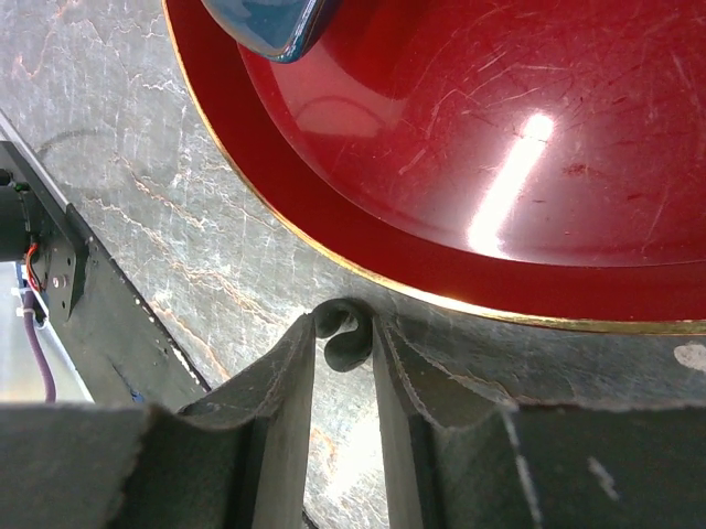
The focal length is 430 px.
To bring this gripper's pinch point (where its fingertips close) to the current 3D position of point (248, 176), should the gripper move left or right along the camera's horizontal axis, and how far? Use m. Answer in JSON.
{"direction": "left", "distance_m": 0.033}

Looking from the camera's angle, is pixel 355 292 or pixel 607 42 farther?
pixel 355 292

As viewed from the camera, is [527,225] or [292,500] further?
[527,225]

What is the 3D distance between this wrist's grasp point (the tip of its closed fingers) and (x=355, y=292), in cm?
1.6

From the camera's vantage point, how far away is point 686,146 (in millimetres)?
92

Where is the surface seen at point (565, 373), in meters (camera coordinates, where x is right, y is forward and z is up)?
(0.058, 0.116, -0.029)

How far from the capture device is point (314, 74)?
0.513 feet

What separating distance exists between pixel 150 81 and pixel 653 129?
0.237 metres

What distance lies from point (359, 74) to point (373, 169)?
3.2 centimetres

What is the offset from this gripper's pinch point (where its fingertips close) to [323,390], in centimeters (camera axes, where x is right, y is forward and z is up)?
(-0.9, 2.7, -3.0)

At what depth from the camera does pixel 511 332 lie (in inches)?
4.90

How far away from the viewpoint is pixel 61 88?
0.316 metres

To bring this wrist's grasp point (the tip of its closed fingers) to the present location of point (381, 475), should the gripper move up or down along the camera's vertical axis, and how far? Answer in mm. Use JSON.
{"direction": "down", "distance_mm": 58}

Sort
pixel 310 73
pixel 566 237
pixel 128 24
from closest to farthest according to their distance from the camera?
pixel 566 237, pixel 310 73, pixel 128 24

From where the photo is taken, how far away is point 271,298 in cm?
19.0

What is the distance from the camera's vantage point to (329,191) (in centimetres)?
15.3

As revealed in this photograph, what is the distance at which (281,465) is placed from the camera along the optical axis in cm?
7.3

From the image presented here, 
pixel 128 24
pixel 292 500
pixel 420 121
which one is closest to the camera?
pixel 292 500

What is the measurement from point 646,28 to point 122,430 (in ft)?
0.401

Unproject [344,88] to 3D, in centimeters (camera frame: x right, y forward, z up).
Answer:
(-0.2, 14.8, 6.1)

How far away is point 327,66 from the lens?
0.152 metres

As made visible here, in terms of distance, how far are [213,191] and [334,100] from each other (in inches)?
3.41

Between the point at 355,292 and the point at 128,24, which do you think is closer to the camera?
the point at 355,292

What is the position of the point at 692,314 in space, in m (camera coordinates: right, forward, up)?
(0.062, 0.077, -0.009)

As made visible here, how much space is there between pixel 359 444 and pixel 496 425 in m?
0.140

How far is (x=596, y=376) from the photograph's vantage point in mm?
111
